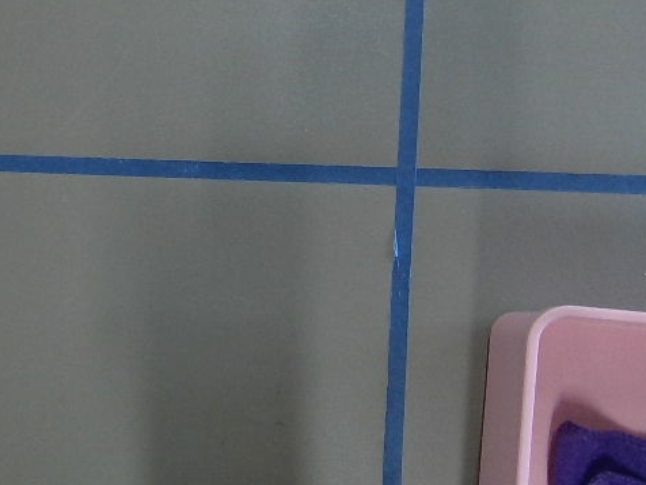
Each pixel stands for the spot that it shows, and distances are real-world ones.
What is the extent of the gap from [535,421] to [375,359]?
0.293ft

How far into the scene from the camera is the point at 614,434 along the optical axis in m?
0.325

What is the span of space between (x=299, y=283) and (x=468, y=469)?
5.29 inches

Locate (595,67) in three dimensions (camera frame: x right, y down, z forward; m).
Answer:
(0.145, -0.093, 0.344)

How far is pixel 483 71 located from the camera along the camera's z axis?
0.346 meters

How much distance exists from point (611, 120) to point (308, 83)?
162 mm

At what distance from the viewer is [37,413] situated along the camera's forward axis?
35.0cm

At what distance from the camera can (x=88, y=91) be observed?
1.162 ft

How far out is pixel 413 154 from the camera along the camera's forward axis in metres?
0.346

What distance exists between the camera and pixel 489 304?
0.342 metres

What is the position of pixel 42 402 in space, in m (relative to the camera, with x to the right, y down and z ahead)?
(-0.160, 0.092, 0.350)

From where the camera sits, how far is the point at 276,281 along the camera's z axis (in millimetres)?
347

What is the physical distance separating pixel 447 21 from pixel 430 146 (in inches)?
2.71

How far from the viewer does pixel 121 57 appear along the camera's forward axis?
35.4 cm

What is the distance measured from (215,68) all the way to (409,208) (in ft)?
0.440

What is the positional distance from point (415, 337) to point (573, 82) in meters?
0.160

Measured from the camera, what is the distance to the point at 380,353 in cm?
34.3

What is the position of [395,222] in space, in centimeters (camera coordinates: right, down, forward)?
(3.9, -1.1, 34.5)
